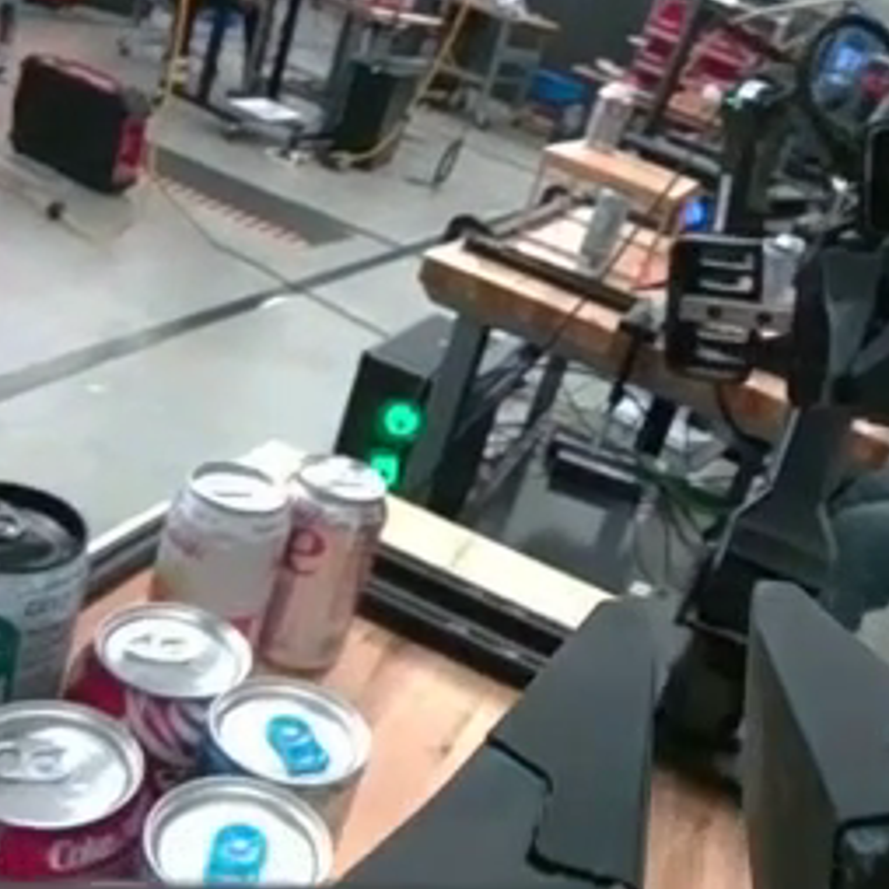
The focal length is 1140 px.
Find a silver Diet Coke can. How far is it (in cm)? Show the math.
Position in the image: (225, 537)
Opposite edges: (162, 528), (277, 560)
Size in pixels = √((277 - 162)² + (560 - 528)²) = 119 px
Physical size ≈ 6.3 cm
Depth = focal length · physical size / size in pixels = 1140 · 6.3 / 119 = 60.4 cm
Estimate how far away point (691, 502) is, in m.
3.048
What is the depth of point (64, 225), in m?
4.040
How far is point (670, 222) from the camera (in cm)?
215.7
